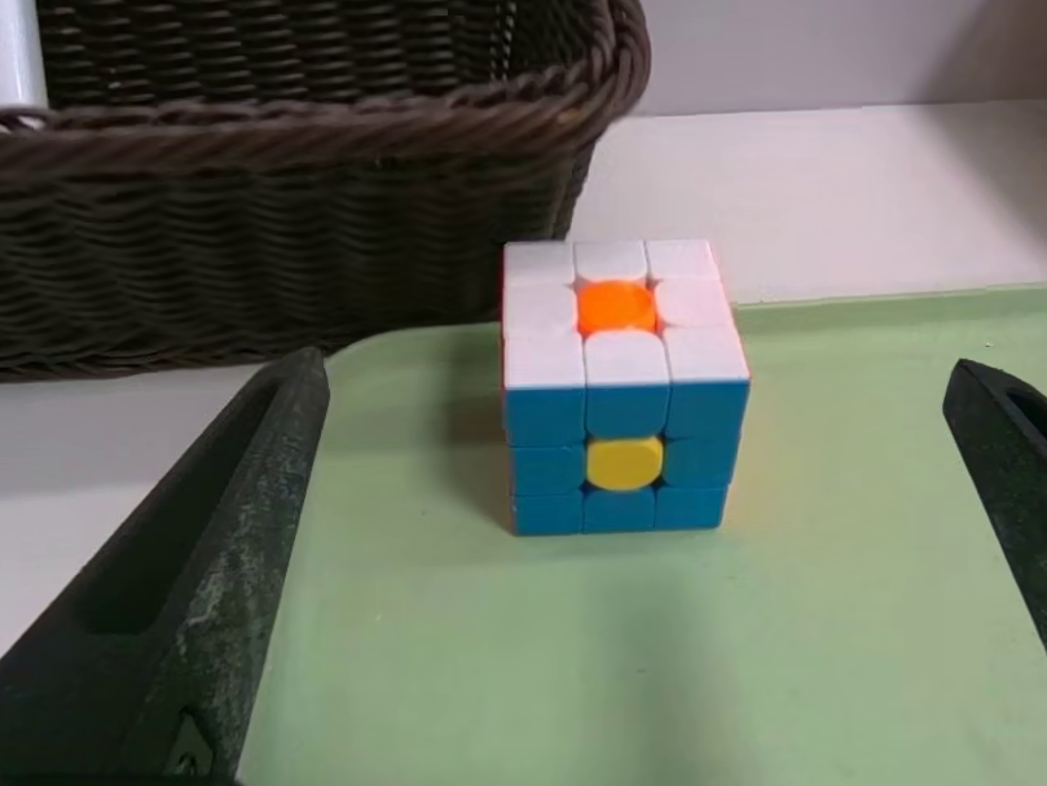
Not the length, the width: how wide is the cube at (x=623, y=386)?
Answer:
2 in
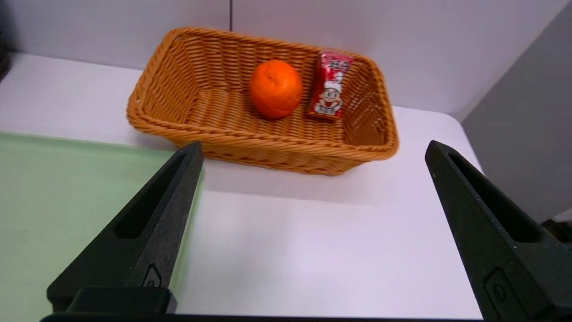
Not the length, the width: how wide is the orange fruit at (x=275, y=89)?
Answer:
3 in
